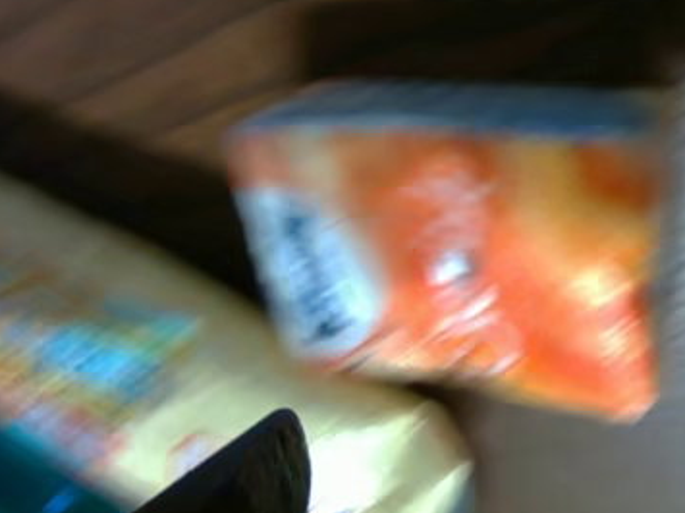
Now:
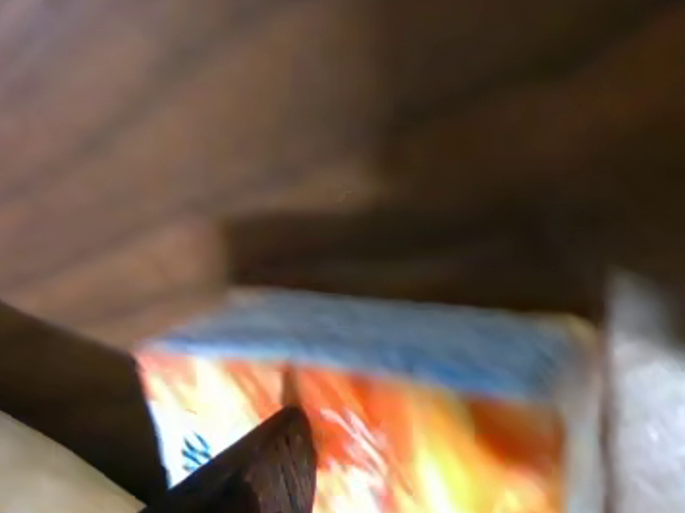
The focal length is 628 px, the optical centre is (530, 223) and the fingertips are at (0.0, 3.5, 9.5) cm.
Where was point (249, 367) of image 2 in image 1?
[350, 136]
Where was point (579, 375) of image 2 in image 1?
[665, 132]
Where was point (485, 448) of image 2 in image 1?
[588, 184]
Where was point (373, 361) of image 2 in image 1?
[474, 123]
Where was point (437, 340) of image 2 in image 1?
[527, 108]
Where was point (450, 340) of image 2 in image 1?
[539, 108]
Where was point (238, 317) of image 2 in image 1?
[324, 101]
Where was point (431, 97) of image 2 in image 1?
out of view
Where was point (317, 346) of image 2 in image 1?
[415, 114]
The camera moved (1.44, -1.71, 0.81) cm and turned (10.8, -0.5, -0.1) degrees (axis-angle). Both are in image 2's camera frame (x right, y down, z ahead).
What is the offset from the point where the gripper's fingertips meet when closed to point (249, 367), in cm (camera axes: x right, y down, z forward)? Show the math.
Same point in image 1: (350, 136)
Lens distortion: small
Corrected for the turn = (350, 136) rotated by (-10.8, 0.5, 0.1) degrees = (357, 255)
Disparity in y = 255 - 367 = -112 px
Pixels from centre = 255 - 223 = 32 px
Depth = (focal length × move down - pixels from centre × move ahead) / disparity = (628 × (-1.71) - 32 × 0.81) / (-112) = (-1073.88 - 25.92) / (-112) = -1099.8 / (-112) = 9.8 cm
Right of the camera = (x - centre x) × depth / focal length = (249 - 530) × 9.8 / 628 = -4.4 cm
Down from the camera = (y - centre y) × depth / focal length = (367 - 223) × 9.8 / 628 = 2.2 cm
Offset = (right, down, depth) - fingertips = (-4.4, 2.2, 9.8) - (0.0, 3.5, 9.5) = (-4.4, -1.3, 0.3) cm
Is that point where the fingertips would close? maybe
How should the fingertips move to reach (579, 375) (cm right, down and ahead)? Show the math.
Same point in image 1: (665, 132)
Lens distortion: small
Corrected for the turn = (665, 132) rotated by (-10.8, 0.5, 0.1) degrees = (670, 251)
Disparity in y = 251 - 375 = -124 px
Pixels from centre = 251 - 223 = 28 px
Depth = (focal length × move down - pixels from centre × move ahead) / disparity = (628 × (-1.71) - 28 × 0.81) / (-124) = (-1073.88 - 22.68) / (-124) = -1096.56 / (-124) = 8.8 cm
Right of the camera = (x - centre x) × depth / focal length = (579 - 530) × 8.8 / 628 = 0.7 cm
Down from the camera = (y - centre y) × depth / focal length = (375 - 223) × 8.8 / 628 = 2.1 cm
Offset = (right, down, depth) - fingertips = (0.7, 2.1, 8.8) - (0.0, 3.5, 9.5) = (0.7, -1.4, -0.7) cm
Is that point where the fingertips would close? maybe
